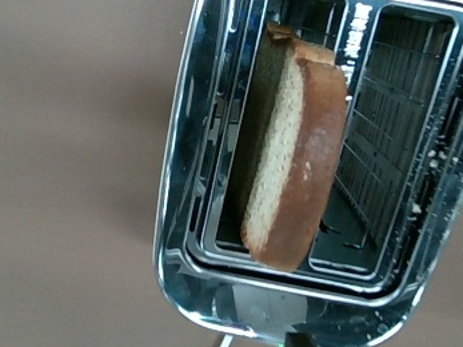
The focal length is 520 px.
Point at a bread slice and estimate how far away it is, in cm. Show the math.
Pixel: (295, 112)
Opposite edges: (263, 263), (311, 44)
Span in the image = sqrt((311 - 263)**2 + (263 - 44)**2) = 224 px
Actual span ~ 10.4 cm
Distance from the camera = focal length * actual span / span in the image = 520 * 10.4 / 224 = 24.1 cm
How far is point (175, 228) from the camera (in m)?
0.275
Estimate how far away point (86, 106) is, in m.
0.449
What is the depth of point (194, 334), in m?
0.508
